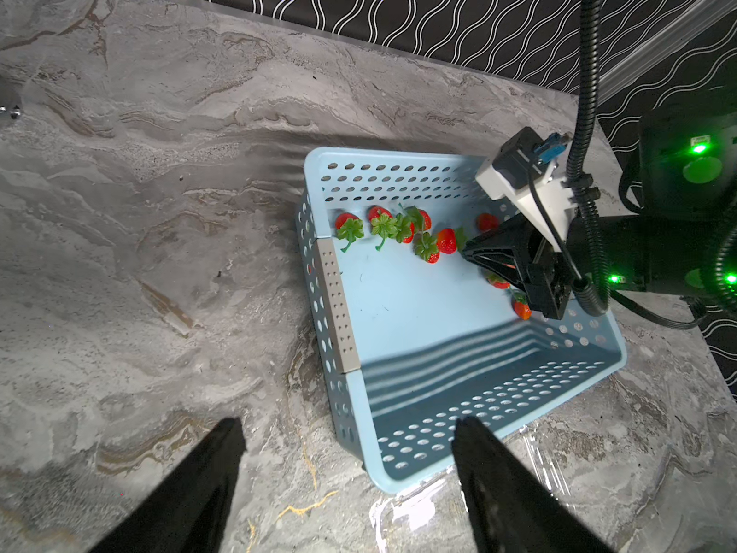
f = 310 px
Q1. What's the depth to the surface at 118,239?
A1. roughly 21.8 centimeters

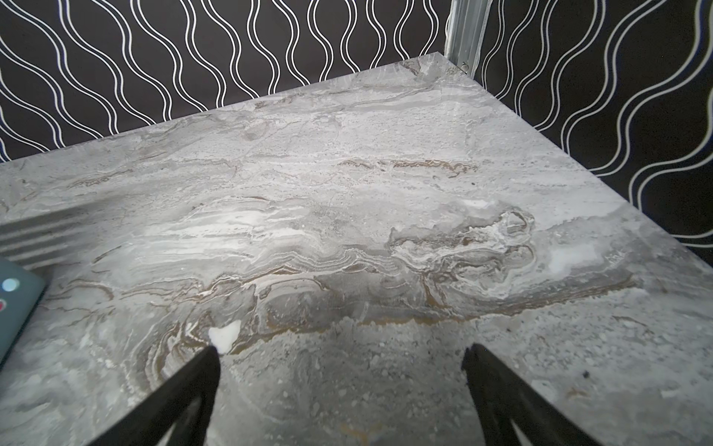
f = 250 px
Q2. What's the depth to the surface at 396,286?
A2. roughly 16.8 centimeters

